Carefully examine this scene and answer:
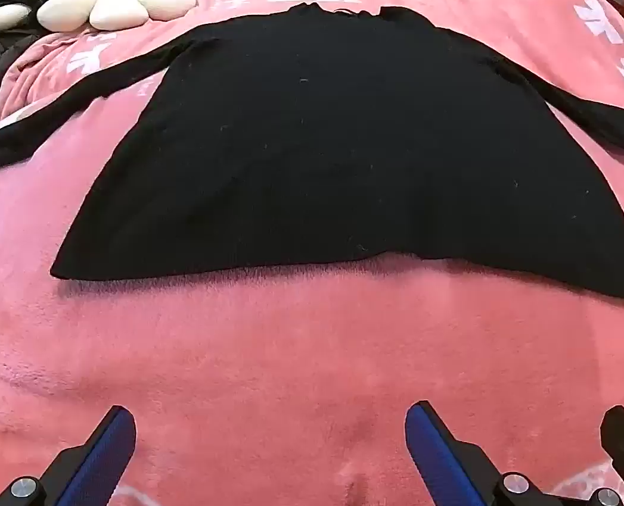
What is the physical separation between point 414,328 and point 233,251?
0.096 meters

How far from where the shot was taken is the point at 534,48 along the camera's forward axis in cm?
50.9

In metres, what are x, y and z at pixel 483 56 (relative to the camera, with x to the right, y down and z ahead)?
(0.222, -0.257, 0.386)

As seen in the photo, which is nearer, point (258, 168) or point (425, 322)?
point (425, 322)

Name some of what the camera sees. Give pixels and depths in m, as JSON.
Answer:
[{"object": "pink blanket", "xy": [247, 386], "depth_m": 0.151}]

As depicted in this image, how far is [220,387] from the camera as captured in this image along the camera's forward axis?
0.150m

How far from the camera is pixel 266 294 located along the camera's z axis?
17.5 cm

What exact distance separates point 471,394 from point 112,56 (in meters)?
0.800

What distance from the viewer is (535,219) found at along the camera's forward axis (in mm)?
201

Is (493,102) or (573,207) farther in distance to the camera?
(493,102)

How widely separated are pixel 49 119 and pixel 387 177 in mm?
402

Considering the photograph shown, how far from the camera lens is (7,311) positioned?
6.89 inches

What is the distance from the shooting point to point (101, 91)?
1.159 feet

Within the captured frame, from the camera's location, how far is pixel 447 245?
18.3 cm

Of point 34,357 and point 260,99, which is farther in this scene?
point 260,99

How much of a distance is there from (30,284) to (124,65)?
1.014 feet

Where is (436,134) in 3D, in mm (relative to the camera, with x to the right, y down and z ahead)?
(88, -85, 240)

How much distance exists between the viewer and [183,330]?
16.5 centimetres
